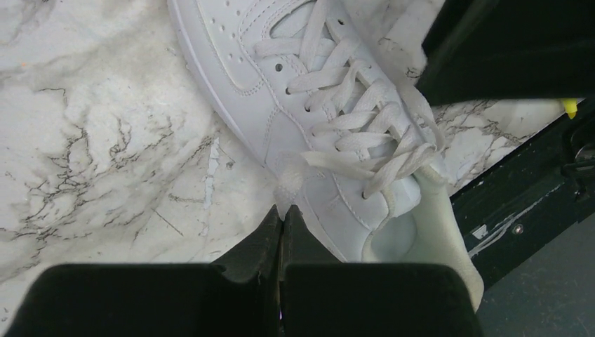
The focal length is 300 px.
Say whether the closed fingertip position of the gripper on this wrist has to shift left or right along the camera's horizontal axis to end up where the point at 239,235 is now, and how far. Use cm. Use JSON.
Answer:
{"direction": "left", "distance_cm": 4.3}

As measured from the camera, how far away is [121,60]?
0.649 ft

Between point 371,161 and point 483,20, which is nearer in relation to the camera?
point 483,20

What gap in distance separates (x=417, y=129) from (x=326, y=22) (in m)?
0.068

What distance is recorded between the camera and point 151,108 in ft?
0.688

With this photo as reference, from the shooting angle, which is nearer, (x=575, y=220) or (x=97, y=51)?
(x=97, y=51)

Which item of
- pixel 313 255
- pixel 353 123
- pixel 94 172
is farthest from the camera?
pixel 94 172

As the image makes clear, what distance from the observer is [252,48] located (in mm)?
156

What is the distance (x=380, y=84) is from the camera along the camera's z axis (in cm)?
14.5

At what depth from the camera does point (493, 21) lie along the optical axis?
0.369ft

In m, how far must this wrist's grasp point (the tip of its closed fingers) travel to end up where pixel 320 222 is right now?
0.031

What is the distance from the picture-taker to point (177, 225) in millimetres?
236

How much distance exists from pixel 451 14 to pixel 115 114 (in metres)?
0.214

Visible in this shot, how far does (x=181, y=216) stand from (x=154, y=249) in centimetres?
3.5

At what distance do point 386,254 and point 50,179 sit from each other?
0.797ft

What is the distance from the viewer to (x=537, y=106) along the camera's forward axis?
0.286 m

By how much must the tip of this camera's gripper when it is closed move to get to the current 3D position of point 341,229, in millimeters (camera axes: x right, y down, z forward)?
(29, 12, 16)

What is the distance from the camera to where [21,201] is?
206 mm

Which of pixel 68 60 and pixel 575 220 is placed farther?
pixel 575 220

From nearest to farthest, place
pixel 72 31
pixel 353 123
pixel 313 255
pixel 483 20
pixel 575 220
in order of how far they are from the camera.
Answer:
pixel 313 255
pixel 483 20
pixel 353 123
pixel 72 31
pixel 575 220

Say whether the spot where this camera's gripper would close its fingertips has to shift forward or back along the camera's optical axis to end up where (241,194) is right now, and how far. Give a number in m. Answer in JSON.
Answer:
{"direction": "forward", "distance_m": 0.092}

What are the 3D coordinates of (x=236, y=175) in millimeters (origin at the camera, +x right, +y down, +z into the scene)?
(-50, 2, 236)

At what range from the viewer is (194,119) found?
8.59 inches

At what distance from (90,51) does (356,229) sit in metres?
0.198

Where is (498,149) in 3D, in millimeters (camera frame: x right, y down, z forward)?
(189, -22, 288)

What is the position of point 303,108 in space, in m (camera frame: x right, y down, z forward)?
(0.001, -0.032, 0.156)

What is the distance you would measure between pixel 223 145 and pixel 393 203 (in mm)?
135
